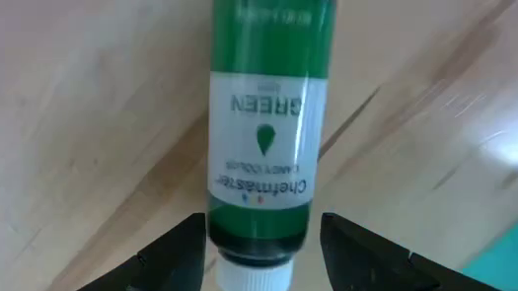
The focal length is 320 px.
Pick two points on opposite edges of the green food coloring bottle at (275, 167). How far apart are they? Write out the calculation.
Physical size ≈ 3.2 cm
Endpoints: (209, 164), (316, 169)
Size in pixels = √((316 − 209)² + (169 − 164)²) = 107 px
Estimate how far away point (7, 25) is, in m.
0.093
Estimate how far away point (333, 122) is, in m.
0.123
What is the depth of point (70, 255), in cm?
11.9
